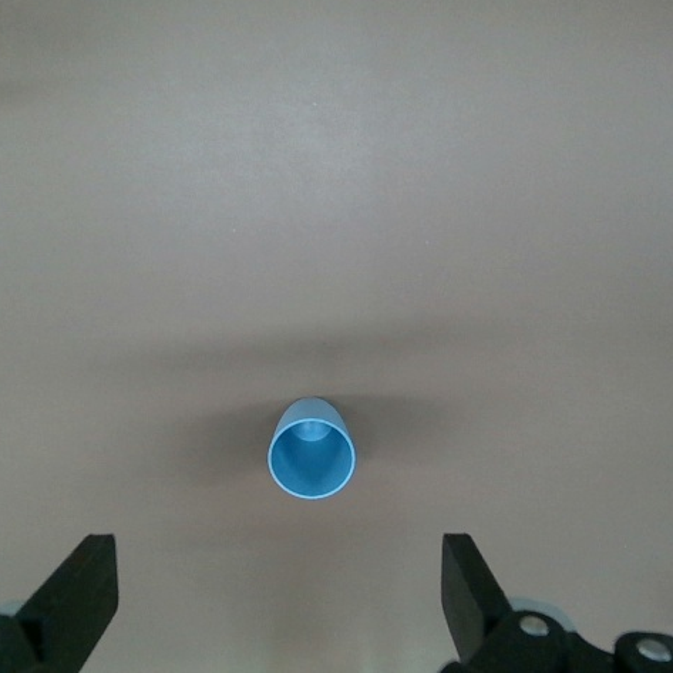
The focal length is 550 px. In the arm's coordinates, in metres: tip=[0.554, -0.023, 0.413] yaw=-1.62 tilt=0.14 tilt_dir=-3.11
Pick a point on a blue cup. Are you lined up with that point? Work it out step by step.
Blue cup: pixel (313, 453)
Going straight down, the gripper lands at: (300, 308)
Gap right in the picture ≈ 0.011 m
Gap up in the picture ≈ -0.154 m
Picture right, in the arm's axes = (cos(yaw), sin(yaw)) = (cos(-1.62), sin(-1.62)) = (-0.049, -0.999)
Picture up, in the arm's axes = (-sin(yaw), cos(yaw)) = (0.999, -0.049)
Move = gap right × picture right + gap up × picture up = 0.011 × (-0.049, -0.999) + (-0.154) × (0.999, -0.049) = (-0.154, -0.003) m
Goal = tip + move = (0.554, -0.023) + (-0.154, -0.003) = (0.400, -0.026) m
Length of the move = √((-0.154)² + (-0.003)²) = 0.154 m
Lined up (within 0.02 m)? 0.154 ≥ 0.02, so no
